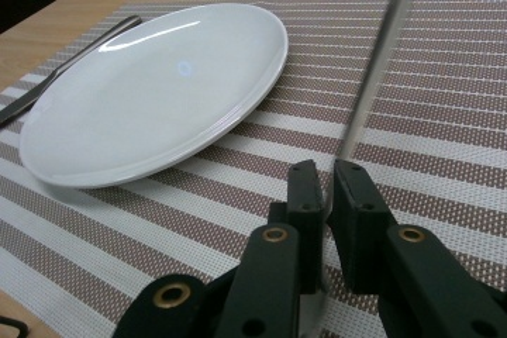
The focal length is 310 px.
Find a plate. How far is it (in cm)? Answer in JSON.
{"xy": [155, 88], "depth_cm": 23.7}
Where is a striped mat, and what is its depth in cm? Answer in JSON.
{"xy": [451, 106], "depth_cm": 16.3}
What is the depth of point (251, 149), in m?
0.177
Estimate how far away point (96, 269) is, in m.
0.150
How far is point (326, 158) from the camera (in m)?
0.161
